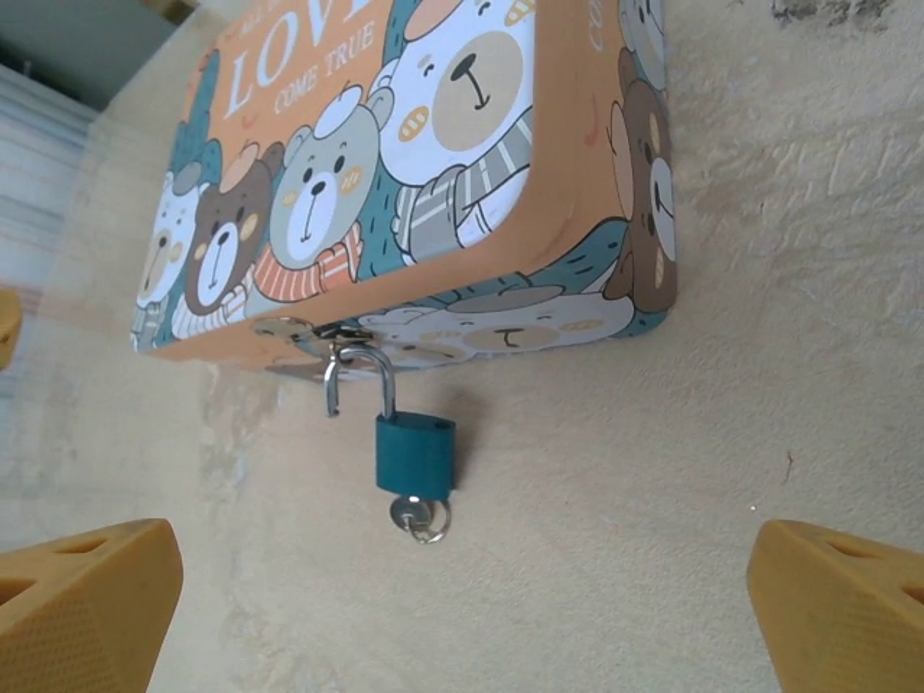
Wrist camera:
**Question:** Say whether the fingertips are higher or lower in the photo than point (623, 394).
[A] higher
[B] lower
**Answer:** B

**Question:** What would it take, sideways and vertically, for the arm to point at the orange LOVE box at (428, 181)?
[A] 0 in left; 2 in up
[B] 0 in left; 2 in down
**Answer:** A

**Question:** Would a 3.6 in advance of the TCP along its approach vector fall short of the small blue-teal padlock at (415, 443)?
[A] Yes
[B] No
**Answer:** B

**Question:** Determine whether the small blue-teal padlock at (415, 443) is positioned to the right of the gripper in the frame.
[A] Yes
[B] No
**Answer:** B

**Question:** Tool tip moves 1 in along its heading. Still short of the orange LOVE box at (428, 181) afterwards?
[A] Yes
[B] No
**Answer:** A

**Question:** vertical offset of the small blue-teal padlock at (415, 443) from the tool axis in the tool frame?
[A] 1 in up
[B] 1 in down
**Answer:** B

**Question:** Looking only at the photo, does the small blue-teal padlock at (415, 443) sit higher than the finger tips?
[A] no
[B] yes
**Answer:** B

